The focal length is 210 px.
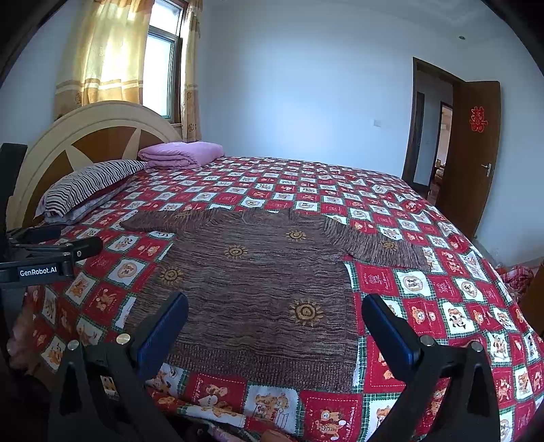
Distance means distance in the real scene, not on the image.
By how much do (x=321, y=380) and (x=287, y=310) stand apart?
5.21 inches

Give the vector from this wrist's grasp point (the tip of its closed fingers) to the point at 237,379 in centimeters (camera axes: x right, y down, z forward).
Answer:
(-5.2, 16.7, 10.7)

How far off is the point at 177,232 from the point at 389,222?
690 mm

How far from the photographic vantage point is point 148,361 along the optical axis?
6.1cm

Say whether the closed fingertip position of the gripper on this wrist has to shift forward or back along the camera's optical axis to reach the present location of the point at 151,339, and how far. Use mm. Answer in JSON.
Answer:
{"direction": "back", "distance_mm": 62}

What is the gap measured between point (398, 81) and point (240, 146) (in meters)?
2.130

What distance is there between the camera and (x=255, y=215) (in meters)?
0.658

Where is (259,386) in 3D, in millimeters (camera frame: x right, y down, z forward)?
(-19, 208, 230)

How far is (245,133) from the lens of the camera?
2196 mm

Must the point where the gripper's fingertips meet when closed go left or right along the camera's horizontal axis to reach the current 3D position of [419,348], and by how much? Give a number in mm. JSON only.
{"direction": "right", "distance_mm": 57}

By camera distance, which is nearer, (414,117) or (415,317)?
(415,317)

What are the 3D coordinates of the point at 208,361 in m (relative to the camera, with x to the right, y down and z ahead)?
(-0.095, 0.186, 0.253)

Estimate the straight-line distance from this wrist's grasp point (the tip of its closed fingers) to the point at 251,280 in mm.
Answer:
278

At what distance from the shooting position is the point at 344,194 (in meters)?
0.889

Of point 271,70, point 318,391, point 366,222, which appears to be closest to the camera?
point 318,391

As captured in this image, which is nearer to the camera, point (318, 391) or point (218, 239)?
point (318, 391)

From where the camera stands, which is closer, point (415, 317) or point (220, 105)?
point (415, 317)

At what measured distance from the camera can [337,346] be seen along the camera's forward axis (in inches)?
10.78

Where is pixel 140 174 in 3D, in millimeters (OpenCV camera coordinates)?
(-884, -394, 1143)

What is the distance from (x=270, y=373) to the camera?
0.801 feet

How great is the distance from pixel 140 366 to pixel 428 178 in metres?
4.927

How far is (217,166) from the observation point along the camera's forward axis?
1.289 metres

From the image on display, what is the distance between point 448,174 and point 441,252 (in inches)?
105.19

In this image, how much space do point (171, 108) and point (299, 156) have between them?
4.980 ft

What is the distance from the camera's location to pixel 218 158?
5.108 feet

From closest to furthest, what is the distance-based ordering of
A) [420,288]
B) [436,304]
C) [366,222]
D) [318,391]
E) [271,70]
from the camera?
[318,391] → [436,304] → [420,288] → [366,222] → [271,70]

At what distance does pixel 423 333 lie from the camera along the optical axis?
275 mm
